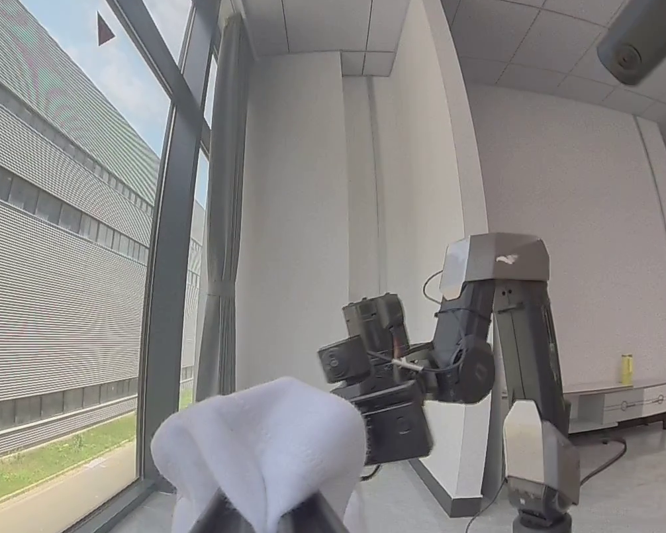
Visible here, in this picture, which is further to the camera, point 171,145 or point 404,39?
point 404,39

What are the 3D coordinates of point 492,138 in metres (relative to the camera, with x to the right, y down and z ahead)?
(1.285, -1.004, 2.613)

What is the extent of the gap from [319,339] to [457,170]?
3.708ft

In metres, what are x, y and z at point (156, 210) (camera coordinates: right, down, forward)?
(-0.731, -0.243, 1.320)

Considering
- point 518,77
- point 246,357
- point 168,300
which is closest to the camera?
point 168,300

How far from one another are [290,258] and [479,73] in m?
2.192

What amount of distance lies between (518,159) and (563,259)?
832 millimetres

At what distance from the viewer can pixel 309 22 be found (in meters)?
2.075

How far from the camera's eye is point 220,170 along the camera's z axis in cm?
169.2

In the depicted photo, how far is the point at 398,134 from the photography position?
236.9cm

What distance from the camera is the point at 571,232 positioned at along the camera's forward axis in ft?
8.211

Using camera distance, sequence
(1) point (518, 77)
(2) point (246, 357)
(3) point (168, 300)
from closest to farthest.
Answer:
(3) point (168, 300) < (2) point (246, 357) < (1) point (518, 77)

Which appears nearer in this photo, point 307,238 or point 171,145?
point 171,145

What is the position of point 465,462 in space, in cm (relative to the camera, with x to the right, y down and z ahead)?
(55.9, 76.9, 126.0)

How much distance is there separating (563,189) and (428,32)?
1.671m

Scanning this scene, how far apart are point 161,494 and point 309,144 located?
2.076m

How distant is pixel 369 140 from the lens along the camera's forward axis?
2.389m

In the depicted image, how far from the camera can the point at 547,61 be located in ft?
7.967

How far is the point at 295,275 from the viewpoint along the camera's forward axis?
1996mm

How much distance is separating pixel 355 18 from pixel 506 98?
1.463 metres

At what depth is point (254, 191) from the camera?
2065mm

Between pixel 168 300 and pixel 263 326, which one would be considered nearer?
pixel 168 300

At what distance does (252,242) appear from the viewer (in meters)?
2.007
